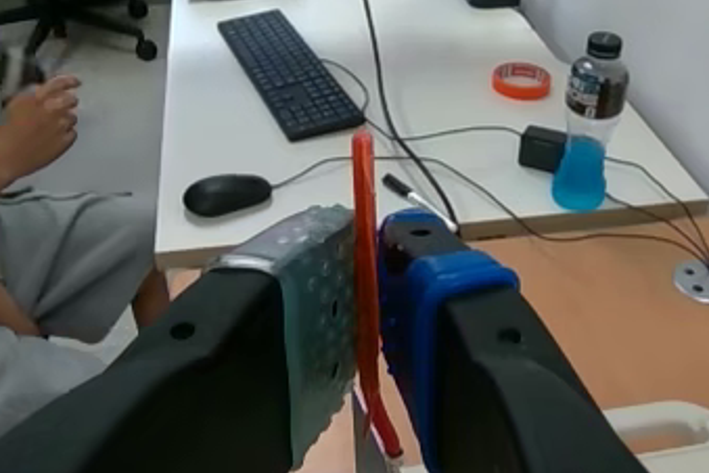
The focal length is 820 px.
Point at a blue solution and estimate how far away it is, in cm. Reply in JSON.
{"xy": [578, 183], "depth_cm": 101.4}
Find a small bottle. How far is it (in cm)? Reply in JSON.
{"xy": [597, 91], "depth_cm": 92.0}
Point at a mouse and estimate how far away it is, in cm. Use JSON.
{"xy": [231, 193], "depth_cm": 96.8}
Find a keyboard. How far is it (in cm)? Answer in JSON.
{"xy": [300, 91], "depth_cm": 118.3}
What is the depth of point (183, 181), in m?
1.017
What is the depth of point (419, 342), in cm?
10.6
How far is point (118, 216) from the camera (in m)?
1.065
